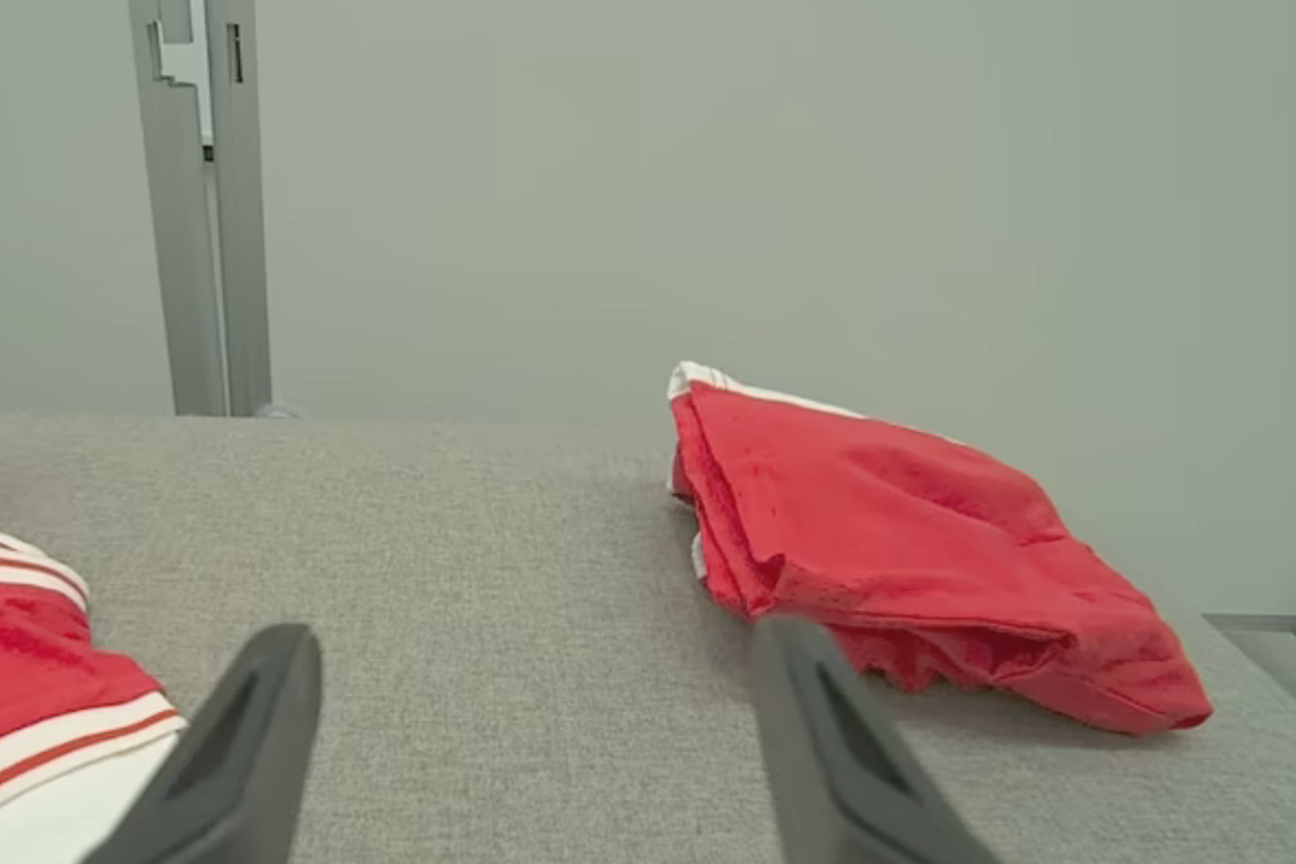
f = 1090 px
The depth of the garment located at column 882, row 534 is 13 inches.
End to end, the garment located at column 882, row 534 spans about 6 inches.
